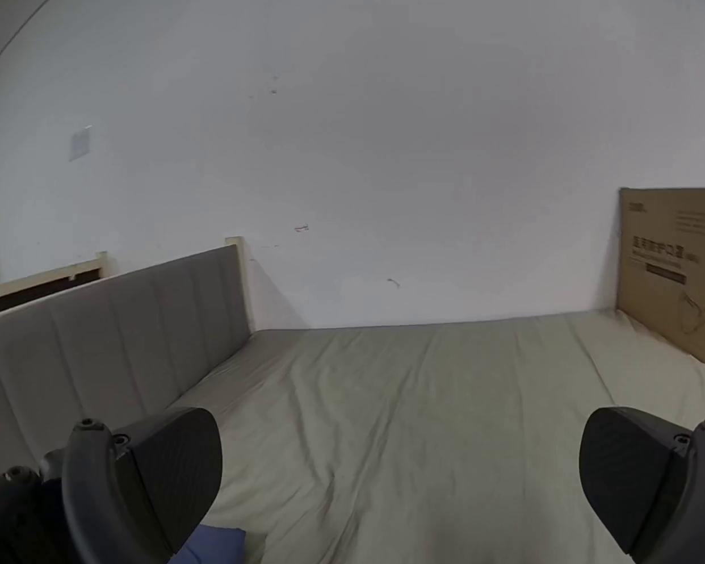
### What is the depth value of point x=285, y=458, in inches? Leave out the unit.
21.8

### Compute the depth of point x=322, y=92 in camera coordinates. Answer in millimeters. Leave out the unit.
1054

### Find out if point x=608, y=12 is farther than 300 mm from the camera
yes

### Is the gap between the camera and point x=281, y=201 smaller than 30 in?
no

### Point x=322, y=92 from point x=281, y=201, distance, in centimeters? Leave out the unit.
43.6

